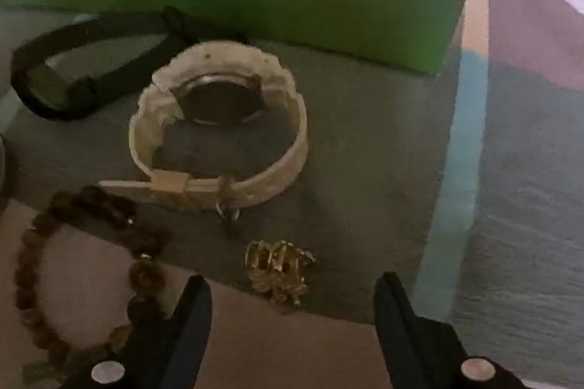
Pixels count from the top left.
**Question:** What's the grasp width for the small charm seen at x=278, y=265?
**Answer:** 19 millimetres

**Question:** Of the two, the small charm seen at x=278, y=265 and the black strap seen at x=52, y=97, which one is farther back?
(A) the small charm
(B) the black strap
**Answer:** (B) the black strap

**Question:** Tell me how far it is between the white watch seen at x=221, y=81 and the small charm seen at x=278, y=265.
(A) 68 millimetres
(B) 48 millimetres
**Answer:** (A) 68 millimetres

